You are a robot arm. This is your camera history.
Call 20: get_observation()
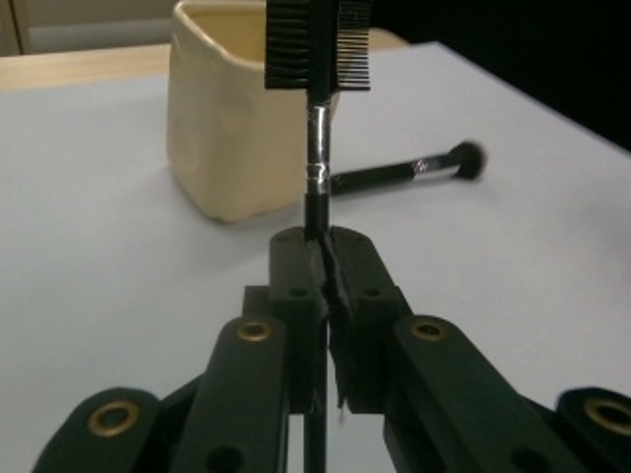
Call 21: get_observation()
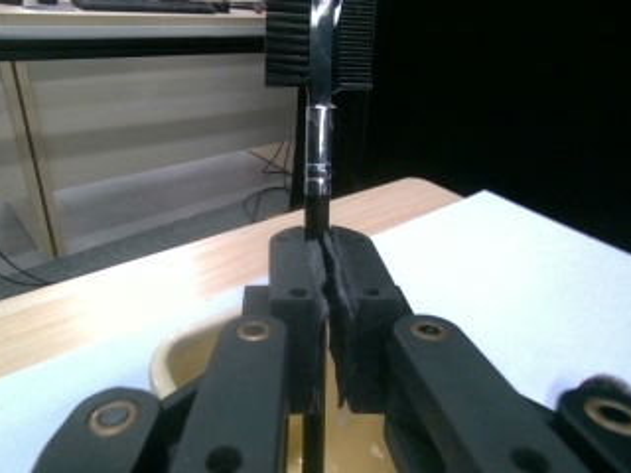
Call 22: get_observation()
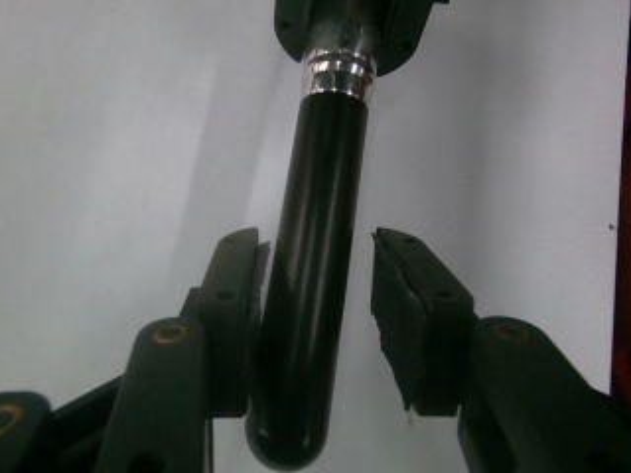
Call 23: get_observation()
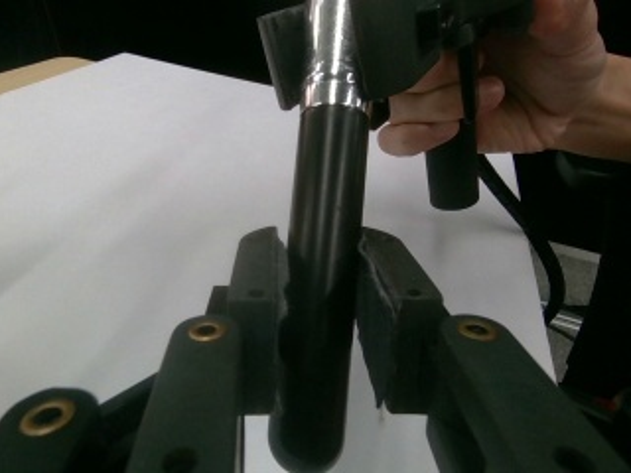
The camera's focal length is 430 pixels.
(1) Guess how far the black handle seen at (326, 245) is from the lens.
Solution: Its depth is about 9 cm.
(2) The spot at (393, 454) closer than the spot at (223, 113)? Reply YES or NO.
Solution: YES
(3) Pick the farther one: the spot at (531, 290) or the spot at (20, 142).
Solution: The spot at (20, 142) is the more distant one.
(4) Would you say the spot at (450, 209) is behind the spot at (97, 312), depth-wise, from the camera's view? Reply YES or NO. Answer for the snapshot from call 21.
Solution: YES
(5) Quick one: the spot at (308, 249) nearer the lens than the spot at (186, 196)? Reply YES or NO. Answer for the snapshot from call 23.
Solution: YES
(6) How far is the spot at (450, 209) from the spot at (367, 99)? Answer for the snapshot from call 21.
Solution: They're about 96 cm apart.
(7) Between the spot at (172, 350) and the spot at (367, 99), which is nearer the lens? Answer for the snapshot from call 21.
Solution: Going with the spot at (172, 350).
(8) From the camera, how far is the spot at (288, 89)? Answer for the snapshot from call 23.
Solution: Estimated at 10 cm.
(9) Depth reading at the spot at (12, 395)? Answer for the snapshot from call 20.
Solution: Looks like 17 cm.
